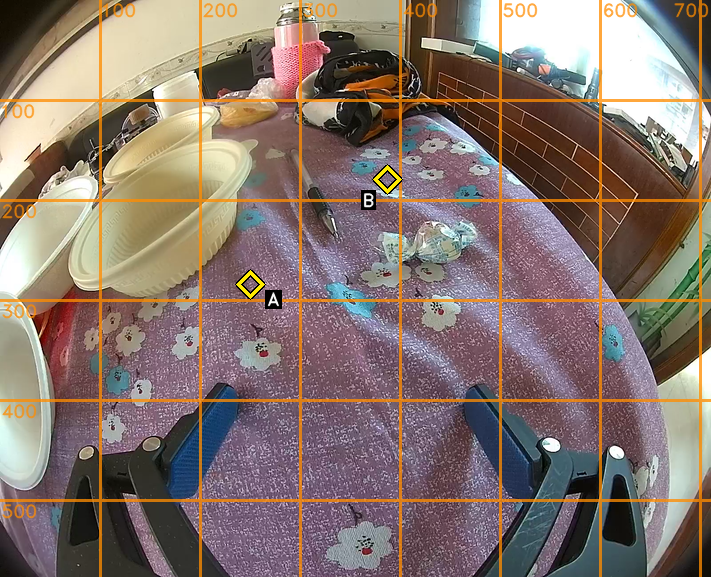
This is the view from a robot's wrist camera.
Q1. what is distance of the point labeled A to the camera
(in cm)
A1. 14.3

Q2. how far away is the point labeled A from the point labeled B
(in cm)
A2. 13.5

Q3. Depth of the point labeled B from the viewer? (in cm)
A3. 20.0

